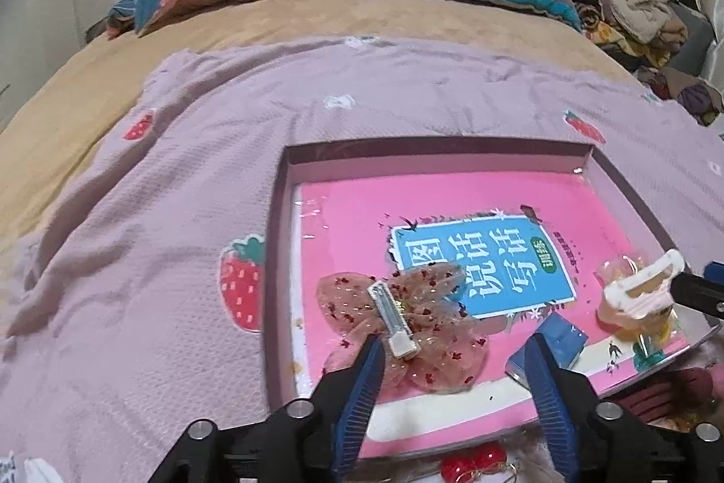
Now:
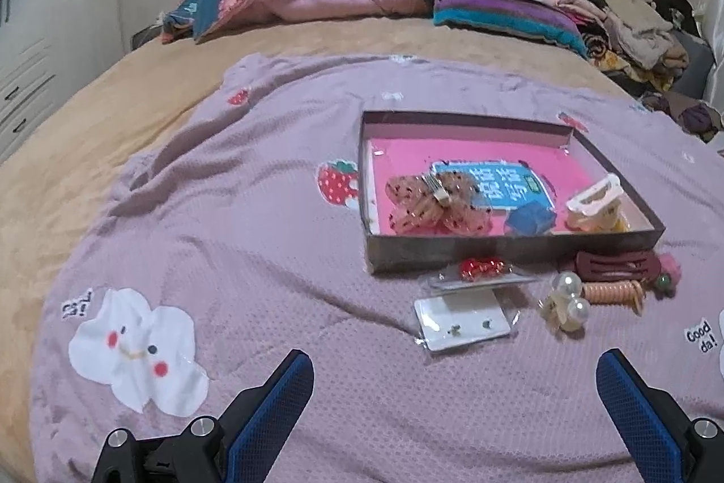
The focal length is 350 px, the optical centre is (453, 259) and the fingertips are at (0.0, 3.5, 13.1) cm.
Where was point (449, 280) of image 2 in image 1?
out of view
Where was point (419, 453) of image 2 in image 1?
out of view
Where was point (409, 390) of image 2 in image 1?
out of view
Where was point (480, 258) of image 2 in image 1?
[470, 452]
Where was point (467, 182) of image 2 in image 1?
[446, 287]
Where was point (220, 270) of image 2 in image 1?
[114, 440]
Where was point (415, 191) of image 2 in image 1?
[359, 324]
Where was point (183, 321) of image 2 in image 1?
out of view
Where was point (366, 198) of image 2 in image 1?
[288, 318]
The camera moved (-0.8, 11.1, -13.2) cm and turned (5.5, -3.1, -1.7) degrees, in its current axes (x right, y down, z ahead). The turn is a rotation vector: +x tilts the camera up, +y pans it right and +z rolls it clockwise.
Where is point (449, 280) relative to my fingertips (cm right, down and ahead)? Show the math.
Same point in image 1: out of view, so can't triangulate
Estimated depth ≈ 26.8 cm
Right of the camera = (x − centre x) × depth ÷ focal length = (449 − 453) × 26.8 ÷ 350 = -0.3 cm
Down from the camera = (y − centre y) × depth ÷ focal length = (280 − 259) × 26.8 ÷ 350 = 1.6 cm
Offset = (right, down, depth) − fingertips = (-0.3, 1.6, 26.8) − (0.0, 3.5, 13.1) = (-0.3, -1.9, 13.7) cm
Between the fingers? no
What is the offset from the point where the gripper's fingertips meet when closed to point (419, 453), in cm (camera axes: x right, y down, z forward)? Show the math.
Same point in image 1: out of view, so can't triangulate
Estimated depth ≈ 18.5 cm
Right of the camera ≈ -2.0 cm
Down from the camera ≈ 11.5 cm
Offset = (right, down, depth) − fingertips = (-2.0, 11.5, 18.5) − (0.0, 3.5, 13.1) = (-2.0, 8.0, 5.4) cm
Between the fingers? no
